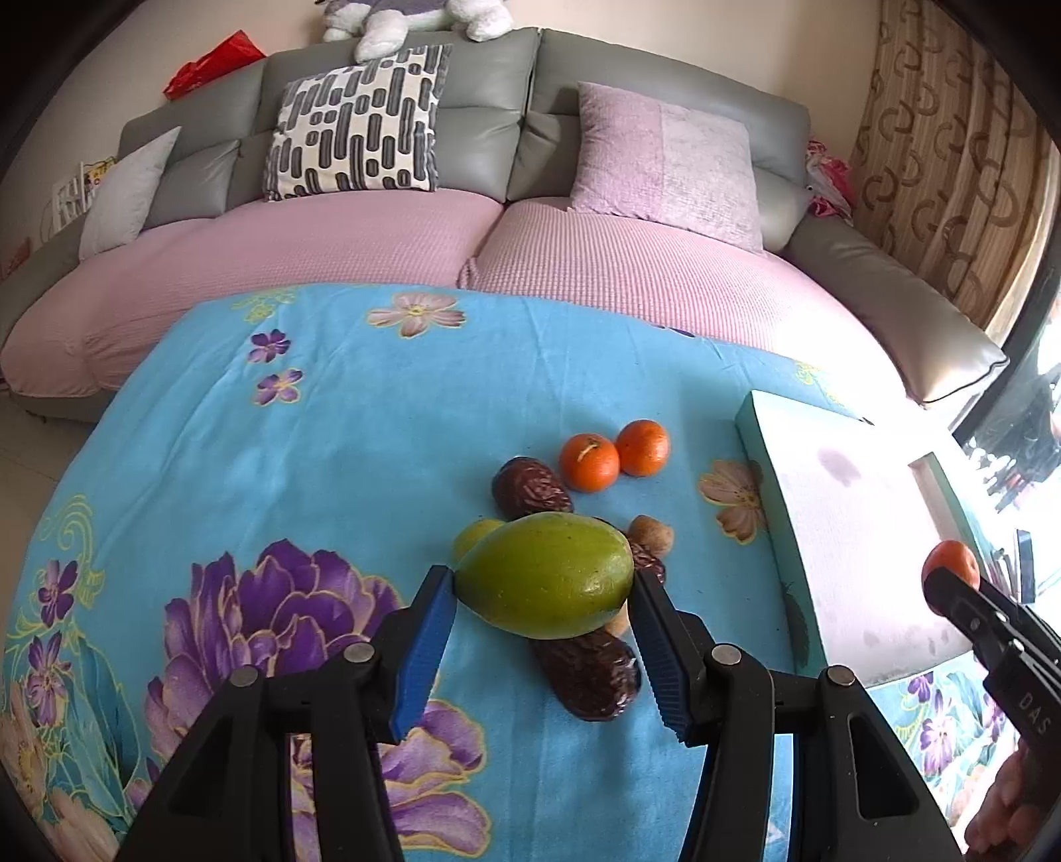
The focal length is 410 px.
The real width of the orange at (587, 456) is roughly 1.4 inches.
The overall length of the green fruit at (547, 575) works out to 2.0 inches.
